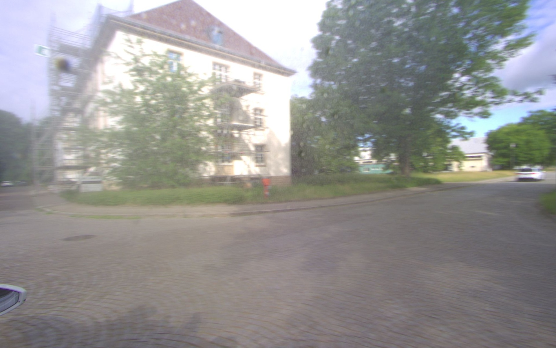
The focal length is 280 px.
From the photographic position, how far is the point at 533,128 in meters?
76.3

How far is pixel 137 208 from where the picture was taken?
1296 centimetres

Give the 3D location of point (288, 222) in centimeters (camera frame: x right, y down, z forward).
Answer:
(32, 124, 843)

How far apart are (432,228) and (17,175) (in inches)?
4013

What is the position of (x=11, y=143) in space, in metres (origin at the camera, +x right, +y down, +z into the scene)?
(-71.61, -9.11, 76.16)

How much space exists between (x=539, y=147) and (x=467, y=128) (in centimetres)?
7360

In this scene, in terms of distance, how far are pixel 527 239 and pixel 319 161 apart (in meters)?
44.4

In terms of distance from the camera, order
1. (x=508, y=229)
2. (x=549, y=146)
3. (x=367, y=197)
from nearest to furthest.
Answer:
(x=508, y=229)
(x=367, y=197)
(x=549, y=146)

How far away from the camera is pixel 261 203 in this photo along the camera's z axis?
1357 centimetres

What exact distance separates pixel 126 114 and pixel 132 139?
292 cm

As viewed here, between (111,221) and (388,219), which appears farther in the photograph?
(111,221)

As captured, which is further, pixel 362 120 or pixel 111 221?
pixel 362 120

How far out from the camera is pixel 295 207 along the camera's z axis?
490 inches

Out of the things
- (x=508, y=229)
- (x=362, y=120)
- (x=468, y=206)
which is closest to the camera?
(x=508, y=229)

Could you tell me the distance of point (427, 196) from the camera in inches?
628

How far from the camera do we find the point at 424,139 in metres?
23.3

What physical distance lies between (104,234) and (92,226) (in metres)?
2.03

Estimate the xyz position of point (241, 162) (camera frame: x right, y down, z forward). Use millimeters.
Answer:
(-3520, -1561, 27320)

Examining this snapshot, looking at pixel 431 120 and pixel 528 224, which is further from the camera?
pixel 431 120

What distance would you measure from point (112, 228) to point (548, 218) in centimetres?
1348

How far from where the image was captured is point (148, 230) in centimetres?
796

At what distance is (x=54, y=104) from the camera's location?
92.9 feet

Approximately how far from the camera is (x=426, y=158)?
54.5m
